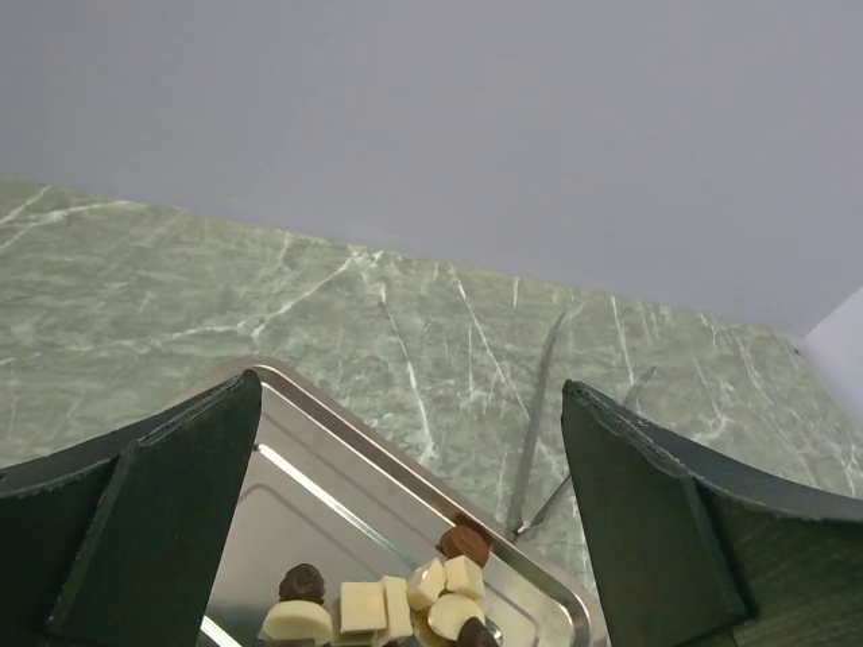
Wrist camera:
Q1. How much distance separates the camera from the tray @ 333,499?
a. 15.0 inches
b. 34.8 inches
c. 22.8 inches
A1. a

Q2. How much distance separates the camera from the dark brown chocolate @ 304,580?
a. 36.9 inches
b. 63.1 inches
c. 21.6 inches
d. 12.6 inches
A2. d

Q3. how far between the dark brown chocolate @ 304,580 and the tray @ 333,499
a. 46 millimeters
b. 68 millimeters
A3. b

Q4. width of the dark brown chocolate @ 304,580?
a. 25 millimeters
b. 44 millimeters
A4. a

